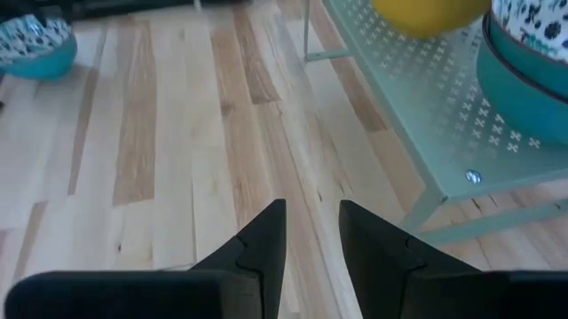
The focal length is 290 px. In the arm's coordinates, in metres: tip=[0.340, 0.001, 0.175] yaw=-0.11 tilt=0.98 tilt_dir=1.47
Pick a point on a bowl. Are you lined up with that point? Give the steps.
Bowl: at (531, 106)
Spot straight below the gripper: (302, 302)
Offset right in the picture ≈ 0.118 m
Offset up in the picture ≈ 0.063 m
Picture right, in the arm's axes = (cos(yaw), sin(yaw)) = (cos(-0.11), sin(-0.11)) = (0.994, -0.110)
Picture up, in the arm's axes = (-sin(yaw), cos(yaw)) = (0.110, 0.994)
Move = offset right × picture right + offset up × picture up = 0.118 × (0.994, -0.110) + 0.063 × (0.110, 0.994) = (0.124, 0.050) m
Goal = tip + move = (0.340, 0.001) + (0.124, 0.050) = (0.464, 0.051) m
Length of the move = √(0.124² + 0.050²) = 0.134 m
Lined up (within 0.02 m)? 0.134 ≥ 0.02, so no
